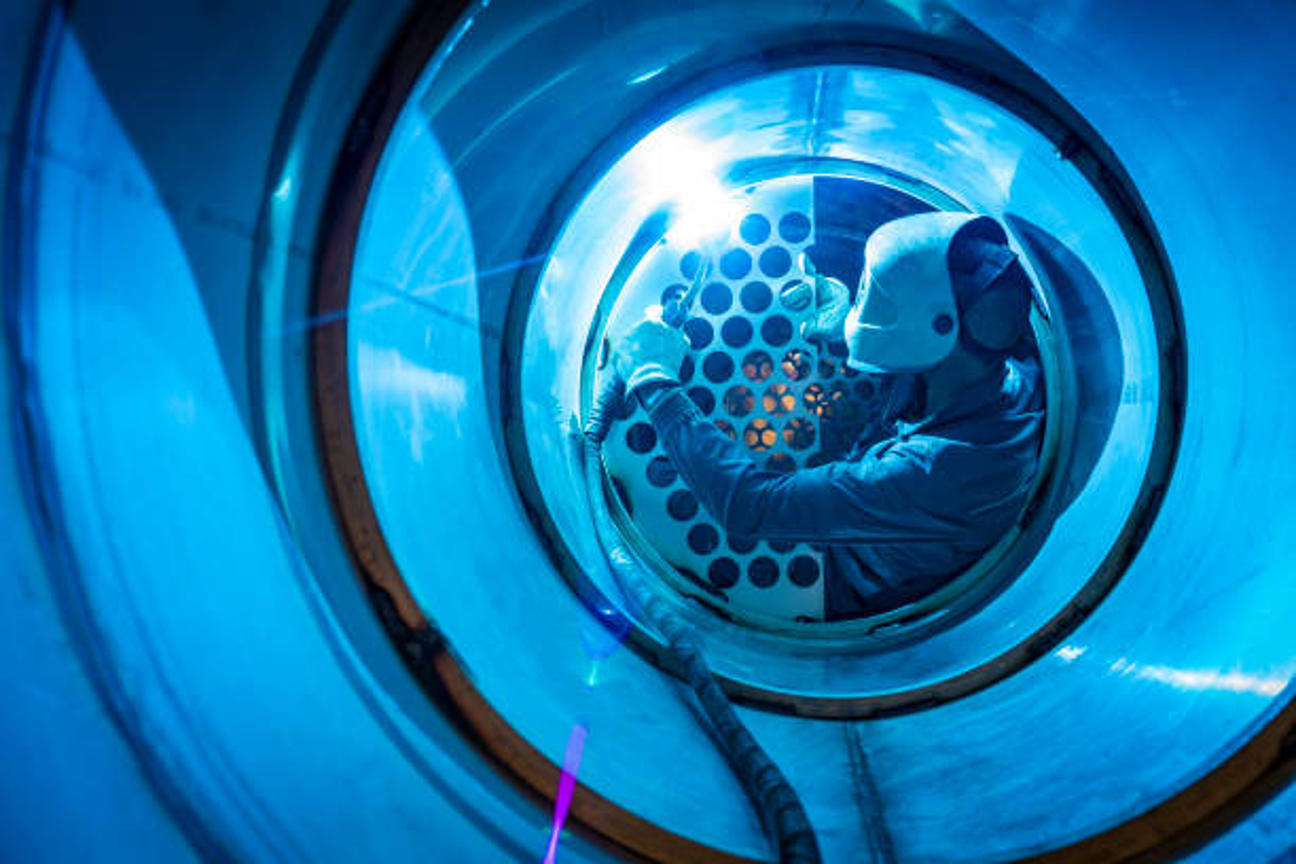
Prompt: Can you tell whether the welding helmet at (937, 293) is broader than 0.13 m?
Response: yes

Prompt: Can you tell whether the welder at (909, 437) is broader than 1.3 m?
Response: no

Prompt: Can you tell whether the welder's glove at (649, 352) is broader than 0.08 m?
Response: yes

